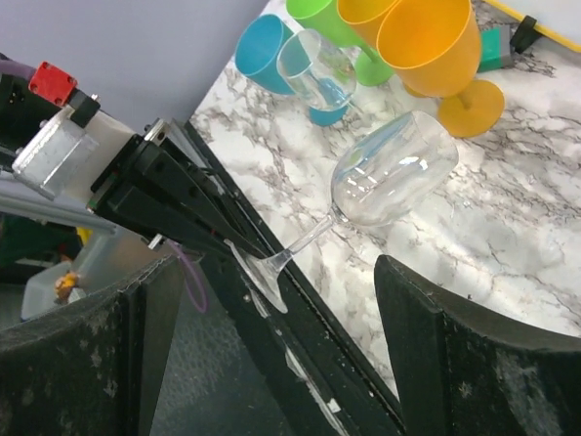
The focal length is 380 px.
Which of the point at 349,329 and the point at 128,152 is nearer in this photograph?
the point at 128,152

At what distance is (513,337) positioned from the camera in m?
0.068

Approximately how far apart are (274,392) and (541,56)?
53.5 centimetres

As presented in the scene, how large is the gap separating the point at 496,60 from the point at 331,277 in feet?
1.087

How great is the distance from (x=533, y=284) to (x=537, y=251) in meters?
0.034

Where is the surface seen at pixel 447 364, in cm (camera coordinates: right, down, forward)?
(3.2, 3.0, 7.8)

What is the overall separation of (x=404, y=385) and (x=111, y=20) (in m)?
0.786

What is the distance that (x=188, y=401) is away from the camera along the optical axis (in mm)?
636

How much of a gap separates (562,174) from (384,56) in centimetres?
21.9

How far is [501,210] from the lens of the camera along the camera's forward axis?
1.353ft

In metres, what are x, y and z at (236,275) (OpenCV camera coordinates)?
(-0.089, 0.094, 0.634)

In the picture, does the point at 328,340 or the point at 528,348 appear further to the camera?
the point at 328,340

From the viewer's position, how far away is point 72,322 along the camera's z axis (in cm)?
8.2

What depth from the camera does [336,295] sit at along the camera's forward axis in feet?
1.686

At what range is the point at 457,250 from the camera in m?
0.431

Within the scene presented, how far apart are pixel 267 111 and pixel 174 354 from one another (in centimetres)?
46.5

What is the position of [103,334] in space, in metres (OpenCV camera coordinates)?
(-0.043, 0.027, 0.087)

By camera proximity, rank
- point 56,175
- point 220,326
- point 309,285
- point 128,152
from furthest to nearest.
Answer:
1. point 220,326
2. point 309,285
3. point 128,152
4. point 56,175

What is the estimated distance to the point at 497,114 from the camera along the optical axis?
0.435 meters

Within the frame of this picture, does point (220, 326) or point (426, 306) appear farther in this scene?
point (220, 326)

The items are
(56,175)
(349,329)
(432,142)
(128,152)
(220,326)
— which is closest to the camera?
(56,175)

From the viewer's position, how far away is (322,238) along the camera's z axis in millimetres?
548

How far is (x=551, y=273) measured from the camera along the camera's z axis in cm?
37.2
